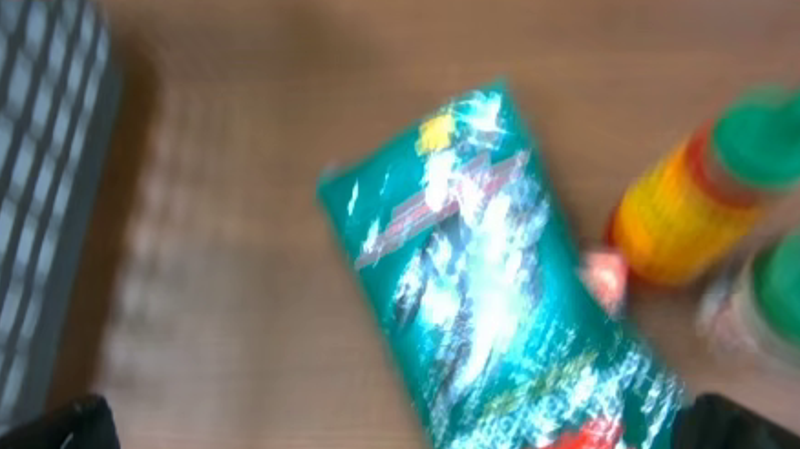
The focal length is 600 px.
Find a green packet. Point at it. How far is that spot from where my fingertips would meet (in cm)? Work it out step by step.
Where the fingertips would meet: at (399, 425), depth ≈ 9.5 cm
Green packet: at (547, 398), depth ≈ 30.9 cm
Forward = object depth − fingertip depth = 30.9 − 9.5 = 21.4 cm
Right of the fingertips ≈ 7.5 cm
Down from the fingertips ≈ 6.2 cm
Straight-line distance = √(forward² + right² + down²) = √(21.4² + 7.5² + 6.2²) = 23.5 cm
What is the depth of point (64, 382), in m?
0.365
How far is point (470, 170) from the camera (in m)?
0.355
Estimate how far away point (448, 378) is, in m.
0.331
